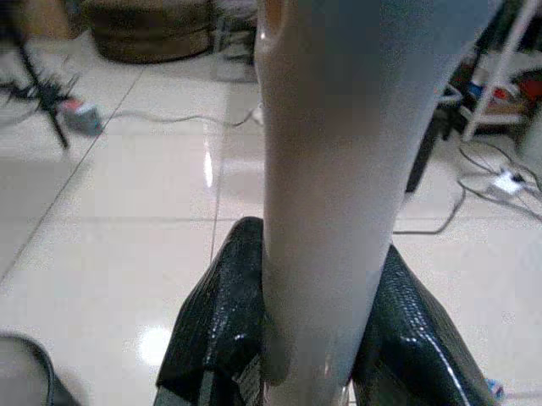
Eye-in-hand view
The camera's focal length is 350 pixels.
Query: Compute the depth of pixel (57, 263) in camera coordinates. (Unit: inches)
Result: 34.3 inches
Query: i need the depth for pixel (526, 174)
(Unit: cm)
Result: 122.9 centimeters
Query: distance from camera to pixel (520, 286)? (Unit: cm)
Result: 87.9 centimeters
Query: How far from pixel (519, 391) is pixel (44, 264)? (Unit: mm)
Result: 1120 millimeters
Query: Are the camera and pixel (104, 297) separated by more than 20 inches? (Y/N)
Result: Y
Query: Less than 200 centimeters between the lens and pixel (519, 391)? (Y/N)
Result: Y
